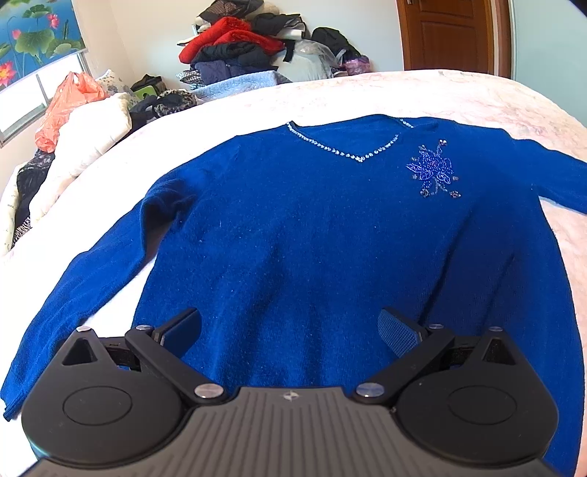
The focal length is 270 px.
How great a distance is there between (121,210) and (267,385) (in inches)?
14.00

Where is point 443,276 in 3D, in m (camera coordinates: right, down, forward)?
(0.112, 0.024, 0.178)

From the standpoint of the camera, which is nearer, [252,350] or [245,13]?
[252,350]

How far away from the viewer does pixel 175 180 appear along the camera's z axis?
1.152ft

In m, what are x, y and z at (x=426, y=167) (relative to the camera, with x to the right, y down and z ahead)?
(0.153, -0.086, 0.276)

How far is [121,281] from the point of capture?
9.81 inches

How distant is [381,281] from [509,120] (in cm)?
43.7

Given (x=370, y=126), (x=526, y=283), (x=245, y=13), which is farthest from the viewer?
(x=245, y=13)

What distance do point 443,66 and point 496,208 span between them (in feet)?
7.935

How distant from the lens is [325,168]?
311mm

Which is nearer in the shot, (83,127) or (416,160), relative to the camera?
(416,160)

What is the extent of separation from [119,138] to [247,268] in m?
0.739

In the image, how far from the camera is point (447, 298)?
6.52 inches

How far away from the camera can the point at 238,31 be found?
1.328 meters

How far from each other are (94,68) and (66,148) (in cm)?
210.5

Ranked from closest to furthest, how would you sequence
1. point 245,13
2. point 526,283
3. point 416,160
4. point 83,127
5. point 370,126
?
point 526,283 < point 416,160 < point 370,126 < point 83,127 < point 245,13

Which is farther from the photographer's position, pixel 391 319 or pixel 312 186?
pixel 312 186

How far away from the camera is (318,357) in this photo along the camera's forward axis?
0.528 feet

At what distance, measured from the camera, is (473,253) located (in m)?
0.184

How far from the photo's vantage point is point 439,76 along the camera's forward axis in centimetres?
53.7

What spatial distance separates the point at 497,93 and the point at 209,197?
65.3 cm

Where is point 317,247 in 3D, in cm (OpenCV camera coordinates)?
(2.2, 0.2, 22.7)

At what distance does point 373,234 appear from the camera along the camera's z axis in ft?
0.734
